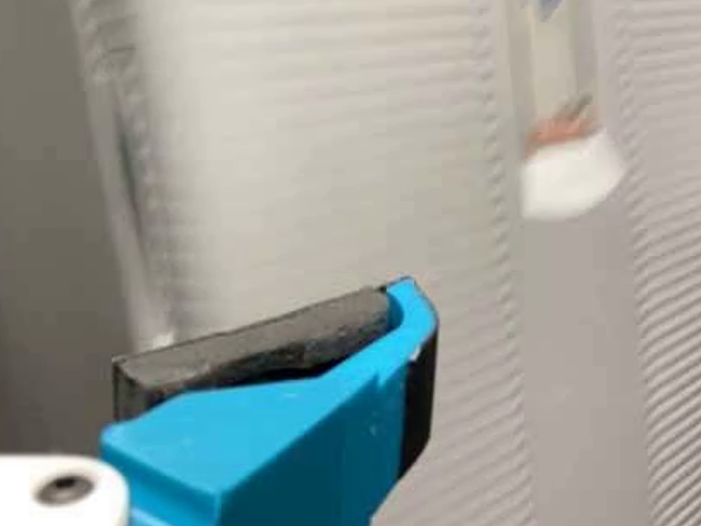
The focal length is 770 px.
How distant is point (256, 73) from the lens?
0.687 ft

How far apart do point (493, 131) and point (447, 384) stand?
0.088 m

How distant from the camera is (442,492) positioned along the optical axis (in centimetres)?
26.9

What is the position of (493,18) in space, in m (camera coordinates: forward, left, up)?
(0.265, -0.049, 0.084)

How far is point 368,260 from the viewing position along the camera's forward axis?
241mm

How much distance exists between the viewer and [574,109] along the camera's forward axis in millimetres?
297

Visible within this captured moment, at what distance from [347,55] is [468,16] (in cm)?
5.3

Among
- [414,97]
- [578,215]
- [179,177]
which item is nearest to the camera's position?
[179,177]

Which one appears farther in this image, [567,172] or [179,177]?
[567,172]

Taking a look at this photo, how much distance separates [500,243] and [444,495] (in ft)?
0.289

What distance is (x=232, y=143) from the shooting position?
0.206 m

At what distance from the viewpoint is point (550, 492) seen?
12.05 inches

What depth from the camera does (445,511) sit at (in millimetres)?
271

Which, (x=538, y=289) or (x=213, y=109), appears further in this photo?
(x=538, y=289)

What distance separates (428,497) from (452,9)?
161mm

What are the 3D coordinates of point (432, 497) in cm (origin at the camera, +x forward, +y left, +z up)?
(26.6, -2.7, -7.7)

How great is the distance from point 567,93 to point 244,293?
155mm

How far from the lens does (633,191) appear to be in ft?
1.063

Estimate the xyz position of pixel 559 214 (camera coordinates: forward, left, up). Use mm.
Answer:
(296, -78, 19)

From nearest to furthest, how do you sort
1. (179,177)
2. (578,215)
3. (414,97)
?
1. (179,177)
2. (414,97)
3. (578,215)

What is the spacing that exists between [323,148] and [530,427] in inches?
5.43

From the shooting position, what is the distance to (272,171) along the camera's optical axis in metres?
0.215

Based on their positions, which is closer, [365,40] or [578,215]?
[365,40]
